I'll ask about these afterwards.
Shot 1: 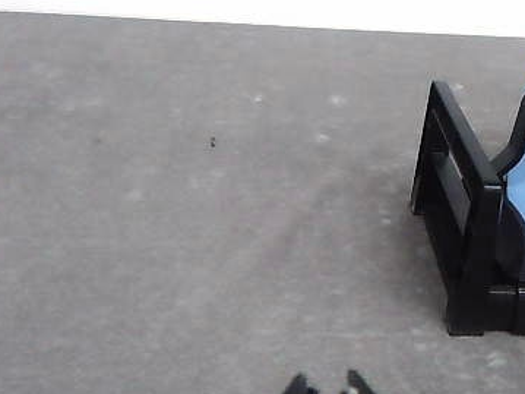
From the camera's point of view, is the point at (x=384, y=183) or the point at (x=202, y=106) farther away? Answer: It's the point at (x=202, y=106).
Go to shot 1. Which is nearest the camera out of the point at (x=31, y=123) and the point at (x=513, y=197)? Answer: That's the point at (x=513, y=197).
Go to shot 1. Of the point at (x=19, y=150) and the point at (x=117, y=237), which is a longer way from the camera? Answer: Looks like the point at (x=19, y=150).
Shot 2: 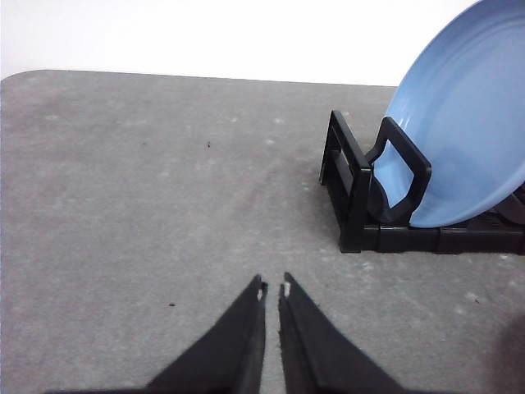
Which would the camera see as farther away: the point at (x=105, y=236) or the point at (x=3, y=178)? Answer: That would be the point at (x=3, y=178).
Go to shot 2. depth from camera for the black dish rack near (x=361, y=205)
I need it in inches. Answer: The black dish rack near (x=361, y=205) sits about 11 inches away.
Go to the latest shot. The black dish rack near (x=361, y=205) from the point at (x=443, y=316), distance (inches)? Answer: About 4 inches apart.
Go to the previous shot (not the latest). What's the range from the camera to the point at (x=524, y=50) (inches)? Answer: 27 inches or so.
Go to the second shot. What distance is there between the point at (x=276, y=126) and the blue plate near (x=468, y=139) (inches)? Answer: roughly 11 inches
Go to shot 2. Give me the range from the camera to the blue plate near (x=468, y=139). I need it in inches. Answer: Estimated at 12 inches.
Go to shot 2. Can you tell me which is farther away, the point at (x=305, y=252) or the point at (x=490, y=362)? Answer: The point at (x=305, y=252) is the more distant one.
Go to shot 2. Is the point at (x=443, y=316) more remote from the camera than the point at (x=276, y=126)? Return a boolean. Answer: false
